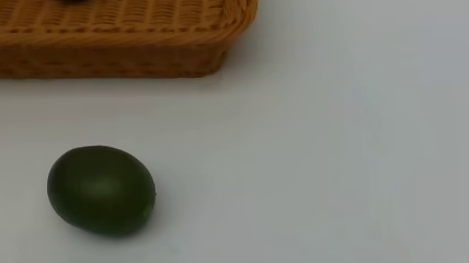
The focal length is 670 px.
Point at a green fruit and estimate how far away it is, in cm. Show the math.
Pixel: (100, 187)
Endpoints: (50, 174), (154, 204)
Size in pixels = sqrt((154 - 50)**2 + (204 - 174)**2) = 108 px
Real size ~ 7.1 cm
Distance = focal length * real size / size in pixels = 670 * 7.1 / 108 = 44.0 cm
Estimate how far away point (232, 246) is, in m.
0.453
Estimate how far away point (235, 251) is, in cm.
45.0
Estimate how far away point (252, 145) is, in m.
0.516
